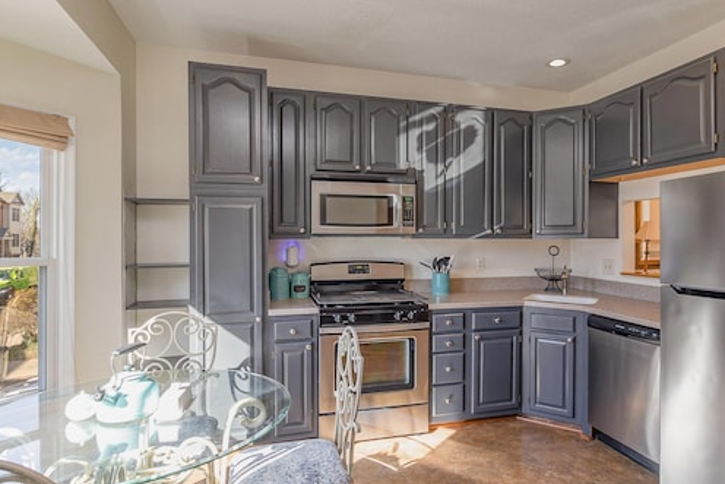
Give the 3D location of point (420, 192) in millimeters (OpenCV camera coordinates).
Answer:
(454, -389, 3286)

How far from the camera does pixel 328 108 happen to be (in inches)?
122

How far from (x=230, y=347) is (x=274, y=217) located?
915 mm

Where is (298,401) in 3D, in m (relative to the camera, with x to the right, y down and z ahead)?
(-0.41, 1.04, 2.79)

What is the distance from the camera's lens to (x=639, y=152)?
2762 mm

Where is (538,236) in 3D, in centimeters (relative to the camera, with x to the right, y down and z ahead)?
(145, -5, 344)

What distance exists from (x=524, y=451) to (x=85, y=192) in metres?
3.20

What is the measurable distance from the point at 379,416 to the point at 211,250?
5.22 feet

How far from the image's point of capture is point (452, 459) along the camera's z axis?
105 inches

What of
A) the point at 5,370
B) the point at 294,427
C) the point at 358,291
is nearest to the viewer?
the point at 5,370

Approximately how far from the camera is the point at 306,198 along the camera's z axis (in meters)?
3.04

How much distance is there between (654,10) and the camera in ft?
8.12

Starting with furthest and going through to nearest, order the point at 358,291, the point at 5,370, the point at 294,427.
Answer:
the point at 358,291 → the point at 294,427 → the point at 5,370

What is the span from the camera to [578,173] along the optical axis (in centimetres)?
326

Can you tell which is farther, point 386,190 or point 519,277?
point 519,277

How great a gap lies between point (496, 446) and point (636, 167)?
2092 millimetres

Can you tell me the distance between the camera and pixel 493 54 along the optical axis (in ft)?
10.3

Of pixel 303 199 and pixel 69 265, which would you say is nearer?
pixel 69 265

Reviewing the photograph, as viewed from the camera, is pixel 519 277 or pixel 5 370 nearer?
pixel 5 370

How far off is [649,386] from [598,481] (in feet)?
2.04

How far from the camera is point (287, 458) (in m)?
1.79

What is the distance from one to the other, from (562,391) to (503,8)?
2.59 metres

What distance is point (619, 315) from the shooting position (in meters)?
2.62
